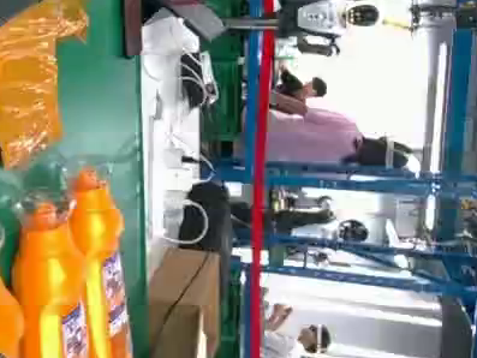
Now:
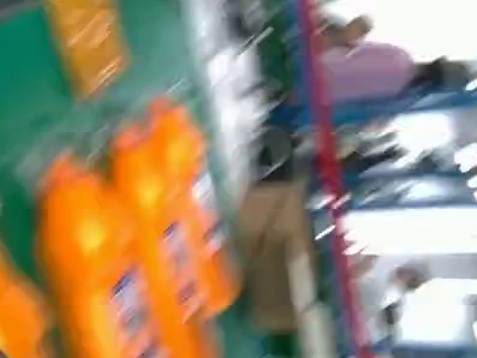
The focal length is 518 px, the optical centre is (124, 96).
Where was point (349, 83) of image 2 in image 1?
[291, 147]
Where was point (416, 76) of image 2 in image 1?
[356, 150]
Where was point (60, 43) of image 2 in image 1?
out of view
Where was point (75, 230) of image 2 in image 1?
out of view
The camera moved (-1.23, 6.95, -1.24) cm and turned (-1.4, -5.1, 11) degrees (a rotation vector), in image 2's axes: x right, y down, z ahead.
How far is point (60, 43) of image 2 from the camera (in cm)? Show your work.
In image 1: out of view, so can't triangulate
Depth ~ 48.9 cm
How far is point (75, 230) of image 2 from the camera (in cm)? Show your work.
In image 1: out of view, so can't triangulate
Depth ~ 38.7 cm
